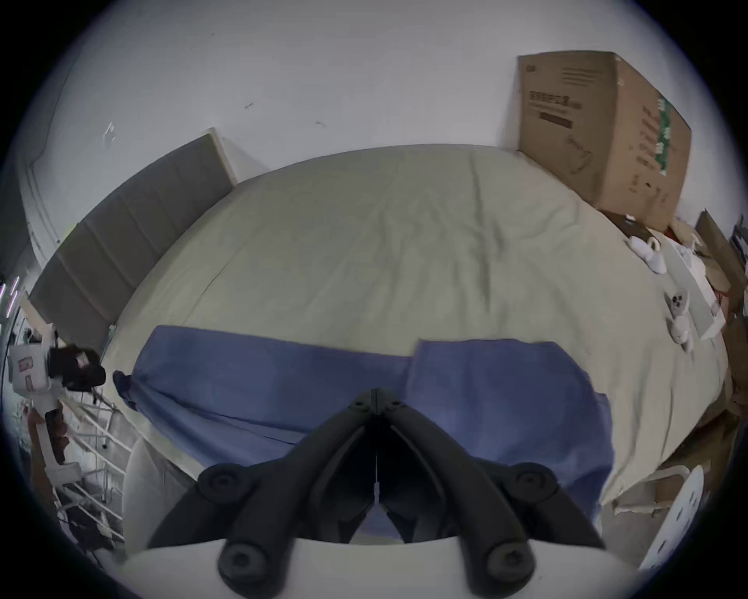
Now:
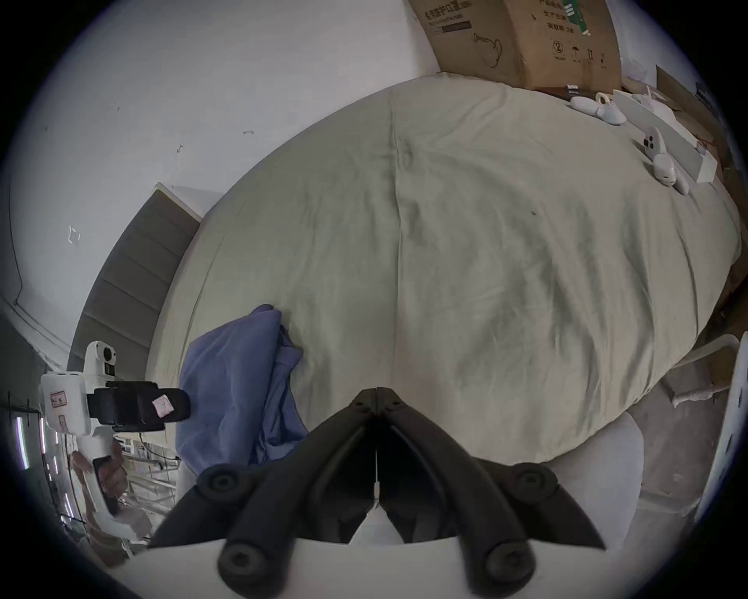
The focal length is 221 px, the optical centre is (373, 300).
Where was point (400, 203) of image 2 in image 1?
[492, 298]
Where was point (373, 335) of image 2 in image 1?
[451, 420]
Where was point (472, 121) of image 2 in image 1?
[552, 229]
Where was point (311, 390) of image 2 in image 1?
hidden
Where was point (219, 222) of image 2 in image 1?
[261, 199]
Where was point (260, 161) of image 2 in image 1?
[320, 157]
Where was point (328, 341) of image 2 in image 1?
hidden
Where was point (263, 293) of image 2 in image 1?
[318, 321]
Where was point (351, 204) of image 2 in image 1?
[438, 270]
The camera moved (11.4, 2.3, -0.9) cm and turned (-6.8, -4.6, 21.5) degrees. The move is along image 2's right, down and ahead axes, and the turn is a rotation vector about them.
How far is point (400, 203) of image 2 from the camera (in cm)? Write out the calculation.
In image 1: (492, 298)
Lens distortion: too large to triangulate
Depth: about 24.1 cm
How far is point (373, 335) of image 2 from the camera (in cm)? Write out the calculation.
In image 1: (451, 420)
Lens distortion: too large to triangulate
Depth: about 18.3 cm
